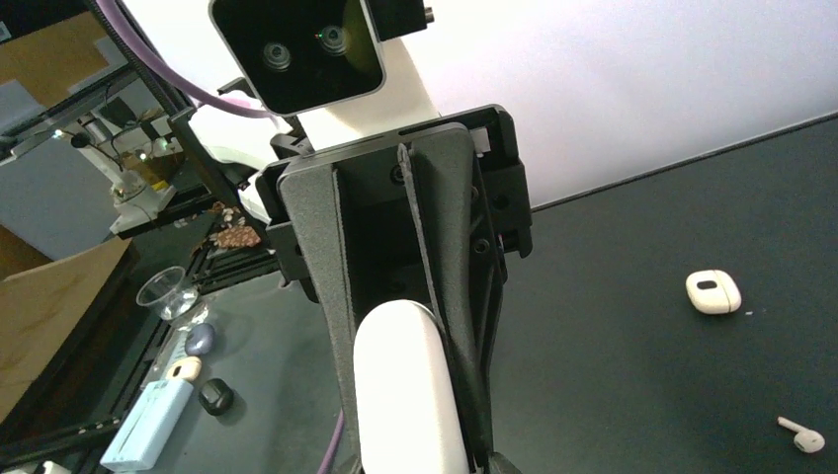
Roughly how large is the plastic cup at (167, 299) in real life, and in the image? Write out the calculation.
Actual span ≈ 8.2 cm
Edge pixels: (154, 276), (178, 316)
Apparent span = √((178 − 154)² + (316 − 276)²) = 47 px
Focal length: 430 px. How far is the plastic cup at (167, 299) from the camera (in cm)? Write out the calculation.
Depth = focal length × actual span ÷ apparent span = 430 × 8.2 ÷ 47 = 75.0 cm
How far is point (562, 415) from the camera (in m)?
0.433
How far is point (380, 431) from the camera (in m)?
0.095
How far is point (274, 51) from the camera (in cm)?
12.7
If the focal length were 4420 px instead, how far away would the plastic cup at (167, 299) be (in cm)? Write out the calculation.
Depth = focal length × actual span ÷ apparent span = 4420 × 8.2 ÷ 47 = 771.1 cm
